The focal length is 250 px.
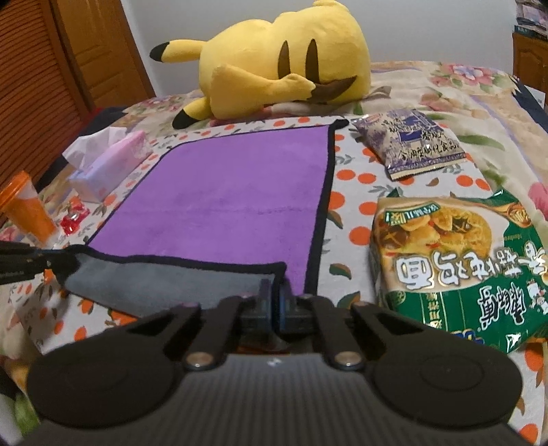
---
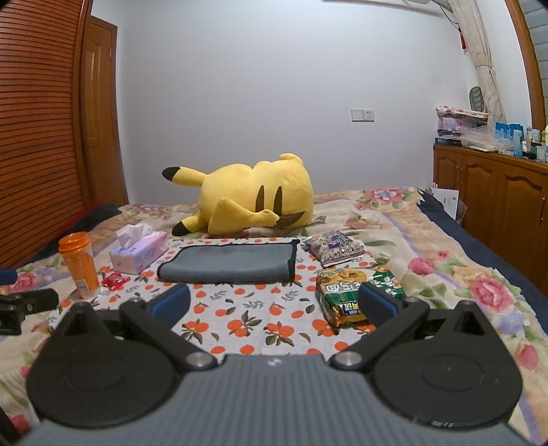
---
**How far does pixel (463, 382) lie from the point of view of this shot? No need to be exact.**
37 mm.

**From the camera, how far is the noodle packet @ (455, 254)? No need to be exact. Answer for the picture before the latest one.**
125 mm.

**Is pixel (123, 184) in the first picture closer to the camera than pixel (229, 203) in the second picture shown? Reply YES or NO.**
YES.

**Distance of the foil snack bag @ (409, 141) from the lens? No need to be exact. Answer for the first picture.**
250 mm.

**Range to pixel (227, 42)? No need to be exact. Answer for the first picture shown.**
432 mm.

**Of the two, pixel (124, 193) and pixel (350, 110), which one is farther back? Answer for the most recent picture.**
Pixel (124, 193).

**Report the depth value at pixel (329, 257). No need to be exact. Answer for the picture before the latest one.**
195 mm.

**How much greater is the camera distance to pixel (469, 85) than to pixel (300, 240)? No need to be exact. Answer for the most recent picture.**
712 mm.

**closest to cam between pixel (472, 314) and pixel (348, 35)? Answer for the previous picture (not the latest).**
Pixel (472, 314).

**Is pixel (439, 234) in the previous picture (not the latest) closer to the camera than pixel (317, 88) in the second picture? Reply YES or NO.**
YES.

